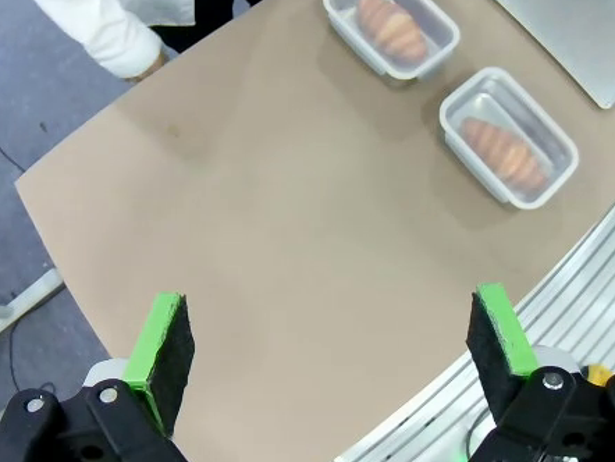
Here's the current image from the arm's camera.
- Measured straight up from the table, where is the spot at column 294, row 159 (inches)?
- Roughly 0.0in.
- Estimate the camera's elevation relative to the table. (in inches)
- Roughly 26.2in.
